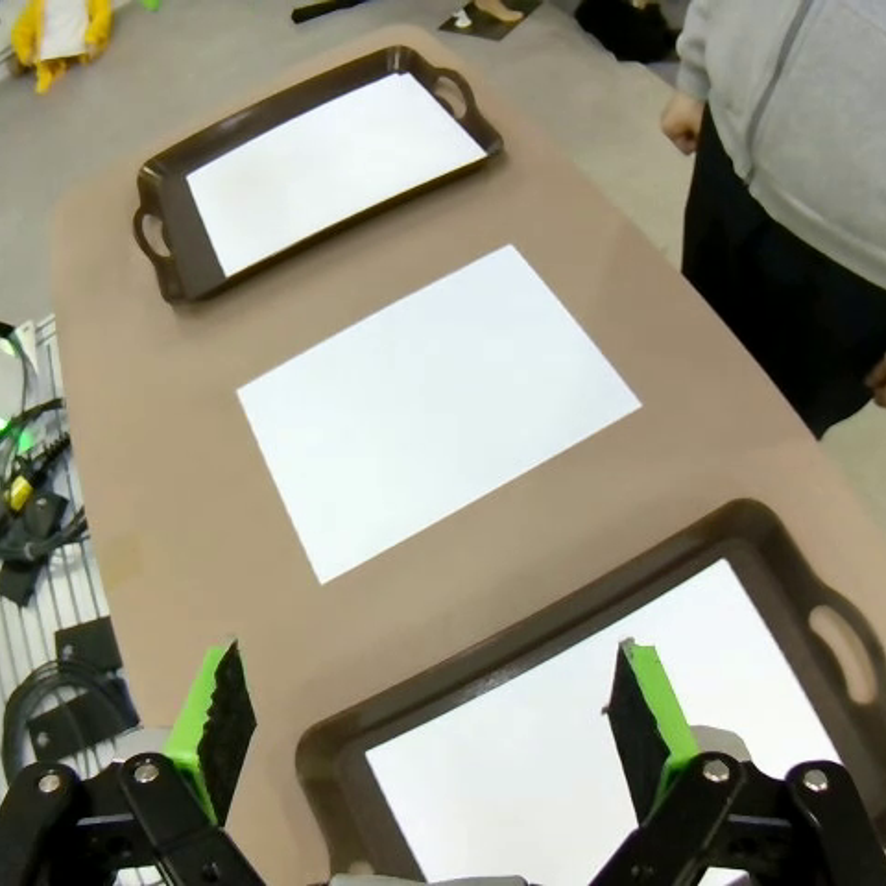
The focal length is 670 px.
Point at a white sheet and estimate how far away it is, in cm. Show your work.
Position in the image: (467, 383)
Opposite edges: (279, 488), (575, 322)
Apparent size = √((575 - 279)² + (488 - 322)²) = 339 px
Real size ≈ 25.8 cm
Depth = focal length · real size / apparent size = 670 · 25.8 / 339 = 51.0 cm
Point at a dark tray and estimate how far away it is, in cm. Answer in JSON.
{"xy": [185, 259], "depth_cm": 61.3}
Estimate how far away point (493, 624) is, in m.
0.42
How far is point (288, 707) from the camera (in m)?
0.43
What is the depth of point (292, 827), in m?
0.40
